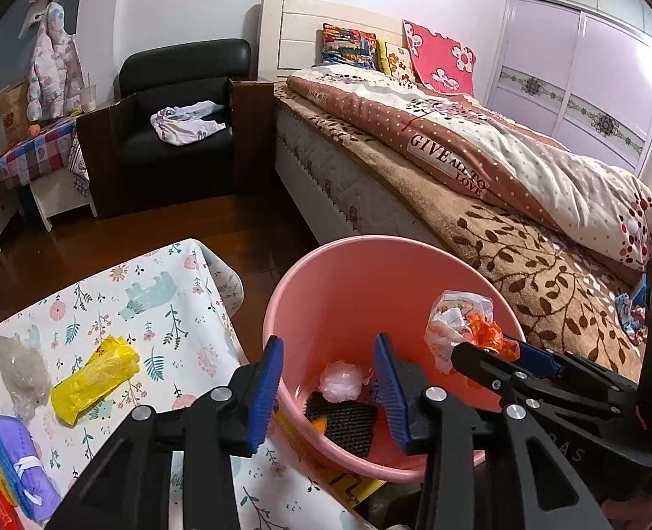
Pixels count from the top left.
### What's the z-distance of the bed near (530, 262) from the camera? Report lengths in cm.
About 31.9 centimeters.

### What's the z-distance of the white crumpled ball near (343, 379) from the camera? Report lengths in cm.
About 33.6 centimeters.

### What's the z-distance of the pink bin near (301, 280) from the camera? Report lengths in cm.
About 23.0 centimeters.

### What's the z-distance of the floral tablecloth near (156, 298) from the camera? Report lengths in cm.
About 22.4 centimeters.

